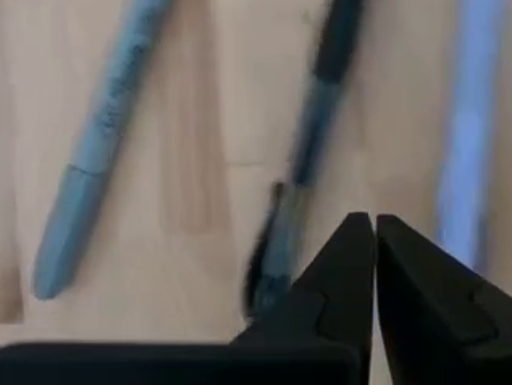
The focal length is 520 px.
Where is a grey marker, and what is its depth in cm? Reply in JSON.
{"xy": [110, 110], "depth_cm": 17.3}
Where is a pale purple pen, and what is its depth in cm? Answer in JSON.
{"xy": [470, 78], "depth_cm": 14.1}
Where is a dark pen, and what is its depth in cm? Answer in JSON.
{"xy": [314, 110], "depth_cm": 15.2}
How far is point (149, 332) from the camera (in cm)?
18.1
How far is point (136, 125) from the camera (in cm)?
18.4
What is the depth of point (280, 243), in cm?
15.5
